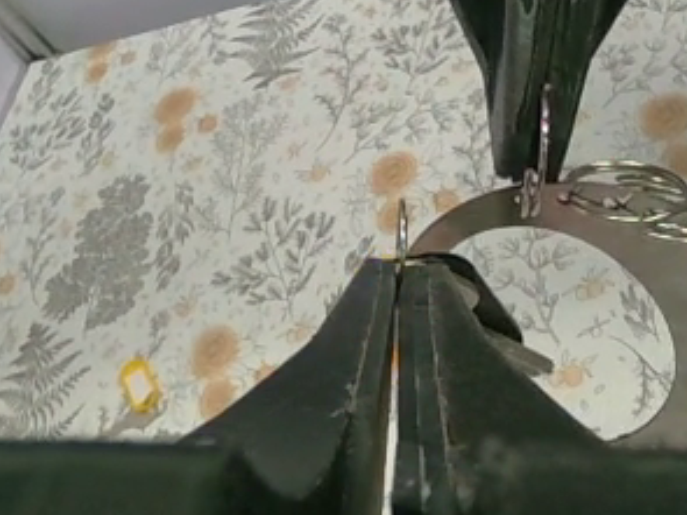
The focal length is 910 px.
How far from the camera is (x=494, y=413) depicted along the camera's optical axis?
85 millimetres

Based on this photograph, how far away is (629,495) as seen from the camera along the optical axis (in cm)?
3.3

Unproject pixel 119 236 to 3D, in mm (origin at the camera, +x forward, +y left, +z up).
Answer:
(776, 186, 19)

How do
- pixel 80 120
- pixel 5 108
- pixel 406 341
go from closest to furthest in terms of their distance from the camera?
pixel 406 341
pixel 80 120
pixel 5 108

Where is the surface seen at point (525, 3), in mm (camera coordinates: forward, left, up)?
(150, -31, 43)

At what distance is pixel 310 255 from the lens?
2.195 ft

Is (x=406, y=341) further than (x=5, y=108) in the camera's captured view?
No

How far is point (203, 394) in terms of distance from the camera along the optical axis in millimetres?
643

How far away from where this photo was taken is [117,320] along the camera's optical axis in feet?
2.37

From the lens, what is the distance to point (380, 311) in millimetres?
117

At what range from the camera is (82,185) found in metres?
0.84

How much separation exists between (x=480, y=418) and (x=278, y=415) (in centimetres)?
1.9

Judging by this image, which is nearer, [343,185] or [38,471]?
[38,471]

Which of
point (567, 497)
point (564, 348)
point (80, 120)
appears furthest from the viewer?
point (80, 120)

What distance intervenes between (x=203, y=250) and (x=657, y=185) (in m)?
0.59

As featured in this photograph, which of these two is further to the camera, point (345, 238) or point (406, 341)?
point (345, 238)

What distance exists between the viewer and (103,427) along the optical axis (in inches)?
26.37

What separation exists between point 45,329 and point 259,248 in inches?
7.68

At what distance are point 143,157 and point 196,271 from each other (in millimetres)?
162

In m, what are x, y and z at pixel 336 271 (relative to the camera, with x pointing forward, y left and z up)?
(0.650, 0.004, -0.009)

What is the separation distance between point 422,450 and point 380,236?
1.885 ft

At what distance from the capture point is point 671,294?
0.17 meters

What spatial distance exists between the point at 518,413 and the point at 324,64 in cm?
72.0
